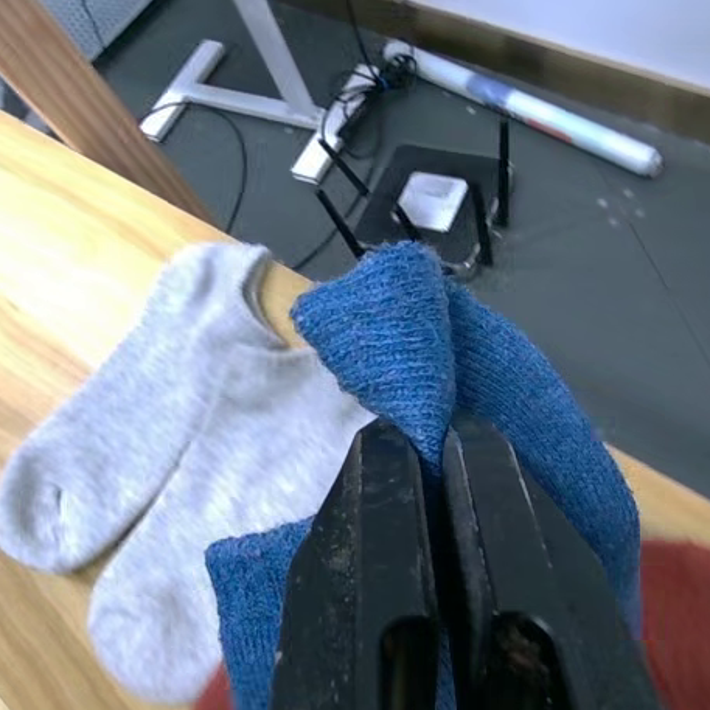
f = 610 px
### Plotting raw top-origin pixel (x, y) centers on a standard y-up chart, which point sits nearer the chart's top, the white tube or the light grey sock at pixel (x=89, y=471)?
The light grey sock.

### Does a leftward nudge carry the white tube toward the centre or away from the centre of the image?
Toward the centre.

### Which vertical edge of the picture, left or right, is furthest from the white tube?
Left.

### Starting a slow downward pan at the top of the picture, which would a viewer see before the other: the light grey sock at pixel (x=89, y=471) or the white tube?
The white tube.

